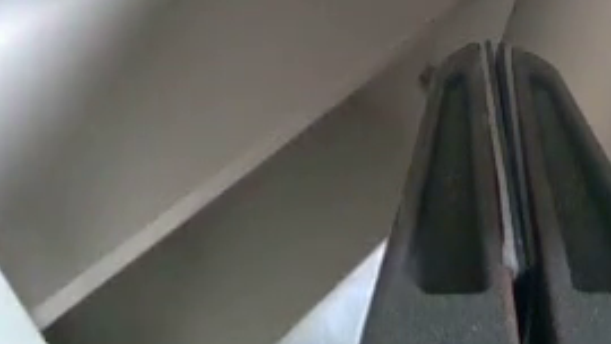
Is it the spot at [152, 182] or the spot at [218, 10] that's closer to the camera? the spot at [152, 182]
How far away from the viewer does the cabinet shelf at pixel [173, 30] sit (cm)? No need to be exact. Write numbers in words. forty-two centimetres
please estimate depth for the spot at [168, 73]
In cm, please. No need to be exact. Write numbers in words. forty centimetres
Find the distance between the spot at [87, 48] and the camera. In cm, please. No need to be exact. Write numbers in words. forty-one centimetres
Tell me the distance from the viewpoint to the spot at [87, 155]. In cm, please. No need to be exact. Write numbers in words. thirty-seven centimetres
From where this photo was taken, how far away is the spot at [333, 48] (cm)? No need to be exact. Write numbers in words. forty-two centimetres
